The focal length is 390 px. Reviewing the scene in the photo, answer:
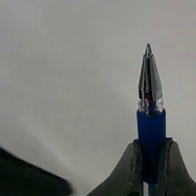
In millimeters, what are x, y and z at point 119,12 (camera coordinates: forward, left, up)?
(372, -21, 82)

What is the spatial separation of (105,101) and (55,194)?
12.2 centimetres

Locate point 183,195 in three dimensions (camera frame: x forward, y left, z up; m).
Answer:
(0.088, -0.020, -0.023)

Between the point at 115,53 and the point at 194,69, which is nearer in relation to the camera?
the point at 194,69

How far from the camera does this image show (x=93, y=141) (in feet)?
1.20

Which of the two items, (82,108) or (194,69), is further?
(82,108)

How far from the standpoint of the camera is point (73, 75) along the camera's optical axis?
15.55 inches

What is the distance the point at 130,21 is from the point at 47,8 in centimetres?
11.4

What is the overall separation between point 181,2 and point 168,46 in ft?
0.13

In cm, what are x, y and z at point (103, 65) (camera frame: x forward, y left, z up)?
(37.3, -0.7, 3.1)

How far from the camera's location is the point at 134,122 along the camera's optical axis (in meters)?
0.34

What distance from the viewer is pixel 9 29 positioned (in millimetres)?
469

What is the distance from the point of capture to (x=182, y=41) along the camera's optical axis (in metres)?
0.32

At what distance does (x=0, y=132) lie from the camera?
451 mm

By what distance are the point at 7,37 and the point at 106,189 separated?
1.299 feet

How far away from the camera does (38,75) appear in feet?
1.40

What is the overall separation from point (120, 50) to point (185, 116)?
9.5 cm

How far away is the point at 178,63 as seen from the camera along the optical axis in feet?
1.06

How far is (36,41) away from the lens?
1.433ft

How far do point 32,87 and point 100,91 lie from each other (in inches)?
3.66
